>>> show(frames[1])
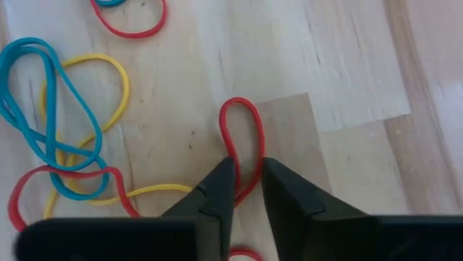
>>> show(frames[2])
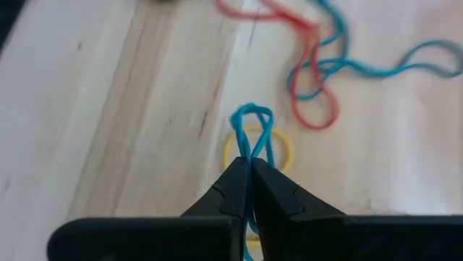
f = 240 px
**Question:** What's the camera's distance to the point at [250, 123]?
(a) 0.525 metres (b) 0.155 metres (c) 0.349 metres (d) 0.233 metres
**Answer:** b

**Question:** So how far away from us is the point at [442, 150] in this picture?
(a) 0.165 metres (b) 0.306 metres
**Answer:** a

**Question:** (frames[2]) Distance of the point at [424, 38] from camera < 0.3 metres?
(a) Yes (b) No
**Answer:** a

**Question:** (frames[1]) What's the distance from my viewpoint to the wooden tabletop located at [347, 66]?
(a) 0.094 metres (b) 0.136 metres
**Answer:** a

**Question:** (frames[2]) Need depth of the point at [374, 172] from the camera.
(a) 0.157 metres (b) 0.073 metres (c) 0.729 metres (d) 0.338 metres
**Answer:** a

